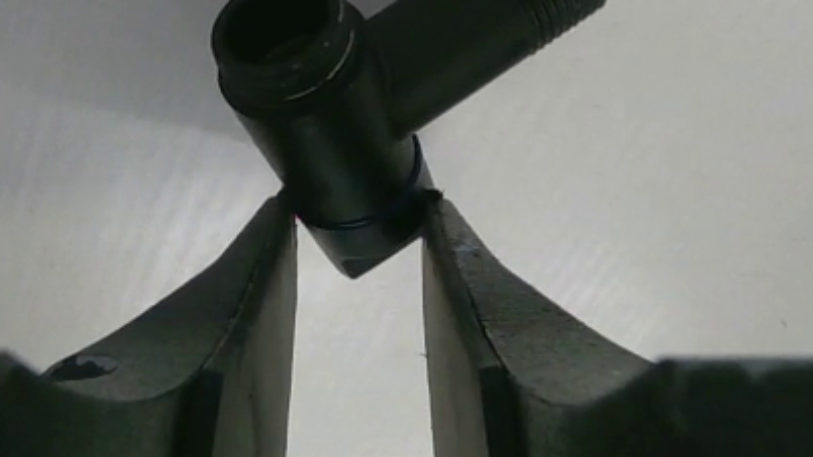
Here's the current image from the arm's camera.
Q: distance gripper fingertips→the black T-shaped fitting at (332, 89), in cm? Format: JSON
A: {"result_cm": 4}
